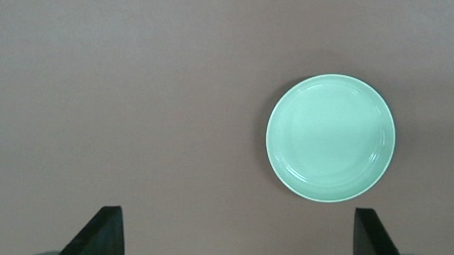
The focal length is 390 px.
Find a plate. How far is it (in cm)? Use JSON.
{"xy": [331, 129], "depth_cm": 62.1}
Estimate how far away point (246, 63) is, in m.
0.612
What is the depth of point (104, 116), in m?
0.610
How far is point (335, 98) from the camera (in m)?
0.616
